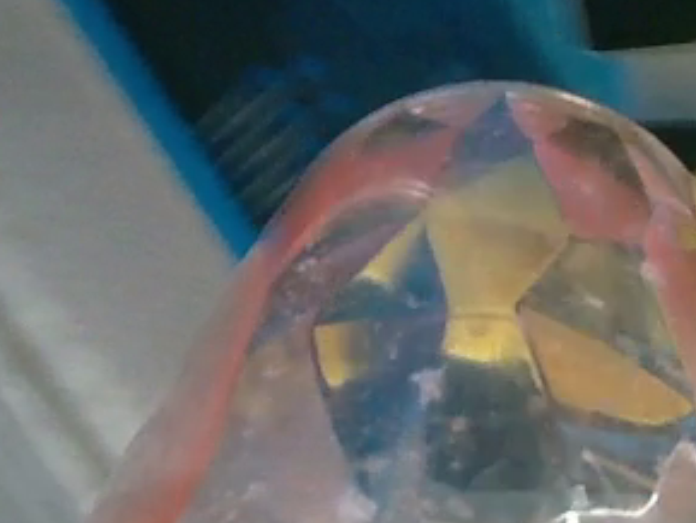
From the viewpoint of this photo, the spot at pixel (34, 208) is 657 mm away.
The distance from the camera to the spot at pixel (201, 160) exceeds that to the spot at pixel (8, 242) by 252 mm.
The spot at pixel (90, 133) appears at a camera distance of 751 mm.
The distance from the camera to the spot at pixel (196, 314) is 725 mm.
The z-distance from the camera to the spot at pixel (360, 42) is 791 mm.
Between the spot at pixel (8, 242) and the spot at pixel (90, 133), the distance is 157 mm.
